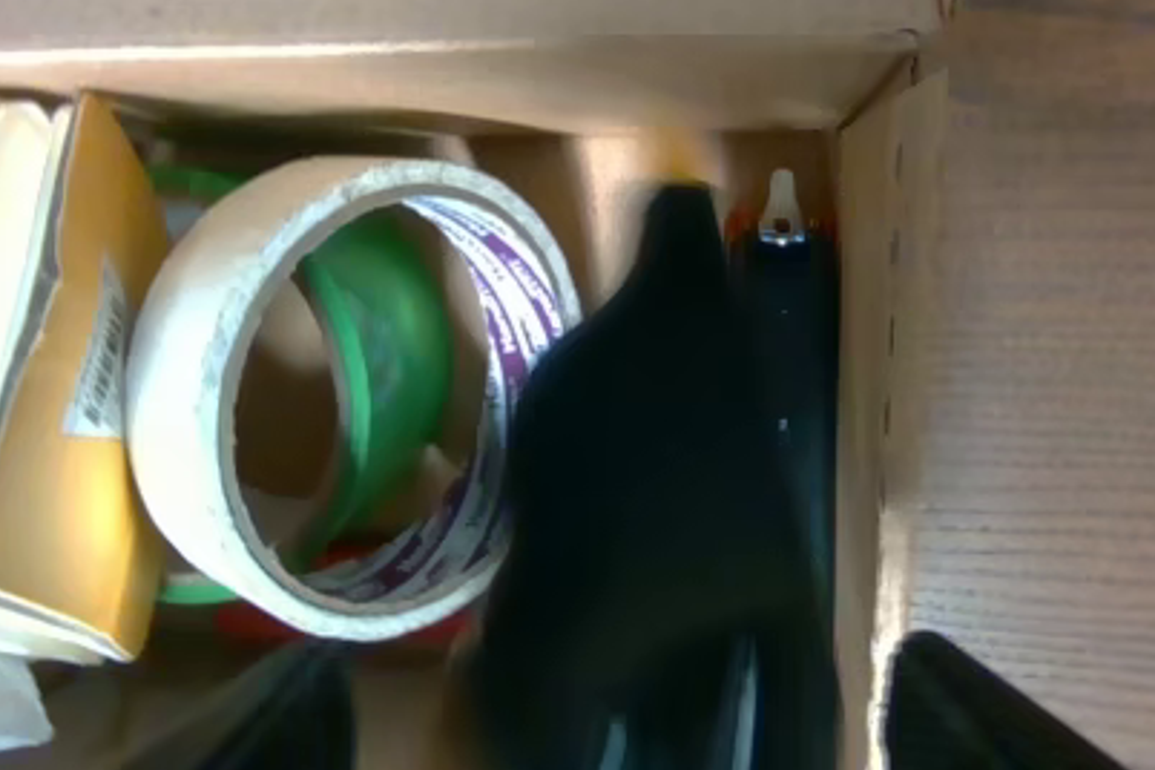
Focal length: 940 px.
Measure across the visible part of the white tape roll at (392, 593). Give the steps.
Real span: about 7.9 cm
Edges: (265, 607), (409, 161)
Span in the image = sqrt((409 - 265)^2 + (607 - 161)^2) = 469 px
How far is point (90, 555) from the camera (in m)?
0.149
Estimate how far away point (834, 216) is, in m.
0.201
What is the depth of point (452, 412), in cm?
21.9
